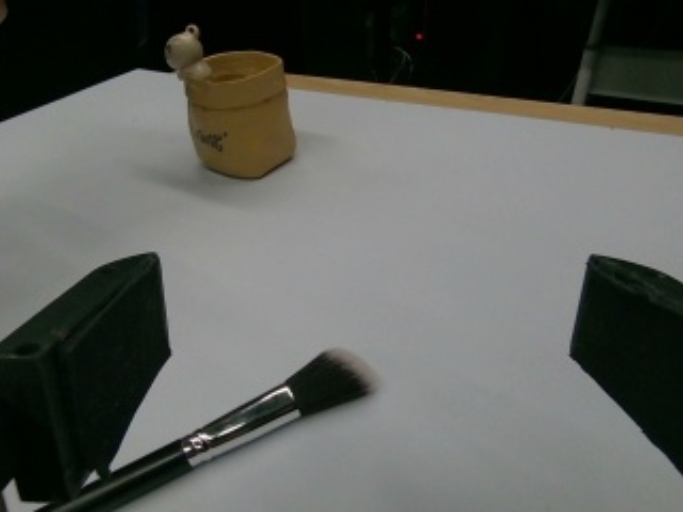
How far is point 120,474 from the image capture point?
167mm

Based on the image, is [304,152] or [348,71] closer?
[304,152]

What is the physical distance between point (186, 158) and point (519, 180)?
0.270 metres

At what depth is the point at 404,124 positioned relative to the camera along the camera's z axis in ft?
1.357

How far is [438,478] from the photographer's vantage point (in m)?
0.167

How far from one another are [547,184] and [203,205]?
0.785ft

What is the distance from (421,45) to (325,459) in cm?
196.5

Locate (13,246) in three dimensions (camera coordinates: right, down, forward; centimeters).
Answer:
(-22.6, -0.7, 31.1)

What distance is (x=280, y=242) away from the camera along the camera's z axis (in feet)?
0.952

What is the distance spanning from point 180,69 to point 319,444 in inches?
10.84

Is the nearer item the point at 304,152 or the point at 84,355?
the point at 84,355

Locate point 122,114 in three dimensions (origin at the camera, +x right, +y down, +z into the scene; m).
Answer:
(-0.241, -0.157, 0.502)

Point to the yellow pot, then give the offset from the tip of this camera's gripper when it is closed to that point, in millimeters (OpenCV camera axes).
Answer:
(240, 114), offset (-77, -106, 212)

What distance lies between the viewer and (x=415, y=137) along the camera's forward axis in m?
0.392

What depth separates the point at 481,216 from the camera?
0.965ft

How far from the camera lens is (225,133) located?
33.3cm

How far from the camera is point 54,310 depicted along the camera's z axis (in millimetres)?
68

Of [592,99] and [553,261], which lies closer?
[553,261]
